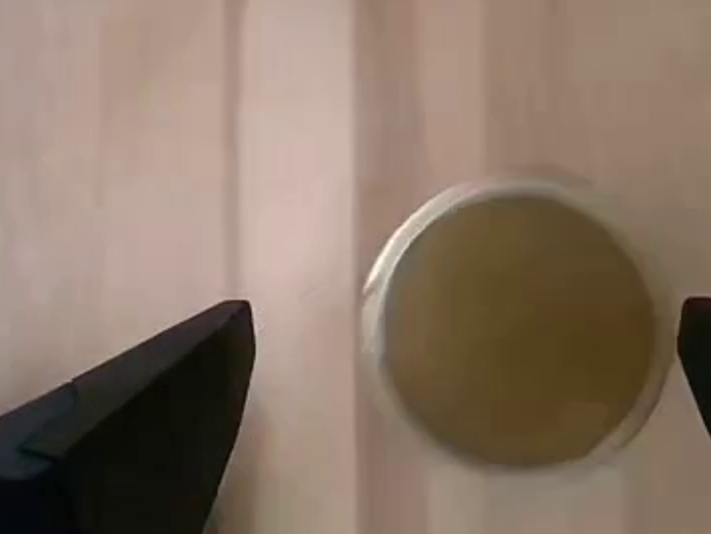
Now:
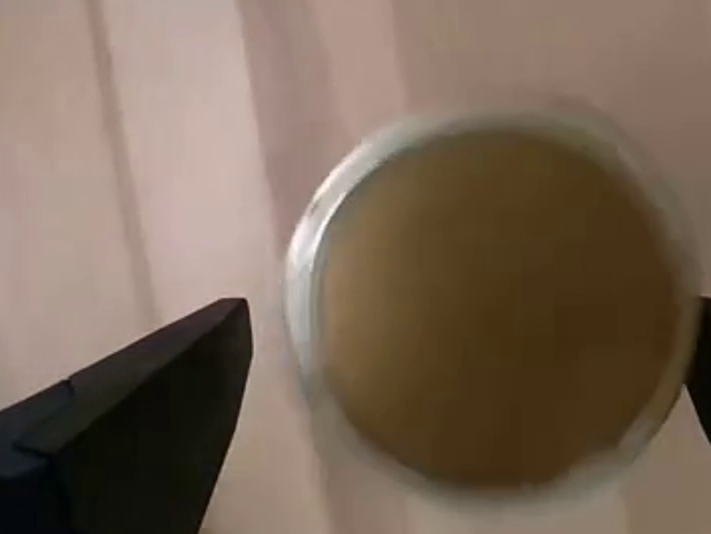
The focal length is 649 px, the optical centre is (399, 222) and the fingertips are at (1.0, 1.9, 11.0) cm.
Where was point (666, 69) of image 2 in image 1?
[708, 160]
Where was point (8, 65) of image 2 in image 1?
[151, 72]
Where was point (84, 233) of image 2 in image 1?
[191, 221]
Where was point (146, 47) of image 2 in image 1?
[270, 79]
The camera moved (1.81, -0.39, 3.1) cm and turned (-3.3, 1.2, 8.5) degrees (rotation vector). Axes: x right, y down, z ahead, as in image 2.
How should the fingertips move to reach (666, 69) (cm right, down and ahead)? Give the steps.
In image 1: (708, 160)
Lens distortion: small, but the shift is too small to rely on once the turn is undone
Estimated depth ~ 19.1 cm
Right of the camera = (x - centre x) * depth / focal length = (666 - 399) * 19.1 / 649 = 7.9 cm
Down from the camera = (y - centre y) * depth / focal length = (69 - 222) * 19.1 / 649 = -4.5 cm
Offset = (right, down, depth) - fingertips = (7.9, -4.5, 19.1) - (1.0, 1.9, 11.0) = (6.9, -6.4, 8.1) cm
Between the fingers? no
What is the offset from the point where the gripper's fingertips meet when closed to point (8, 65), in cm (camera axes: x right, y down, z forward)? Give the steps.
In image 1: (151, 72)
Lens distortion: small
Without the rotation = (151, 72) rotated by (3.3, -1.2, -8.5) degrees = (109, 71)
Disparity in x = 109 - 8 = 101 px
Pixels from centre = 109 - 399 = -290 px
Depth = (focal length * move right - pixels from centre * move ahead) / disparity = (649 * 1.81 - (-290) * 3.1) / 101 = (1174.69 - (-899)) / 101 = 2073.69 / 101 = 20.5 cm
Right of the camera ~ -12.5 cm
Down from the camera ~ -5.0 cm
Offset = (right, down, depth) - fingertips = (-12.5, -5.0, 20.5) - (1.0, 1.9, 11.0) = (-13.5, -6.9, 9.5) cm
Between the fingers? no
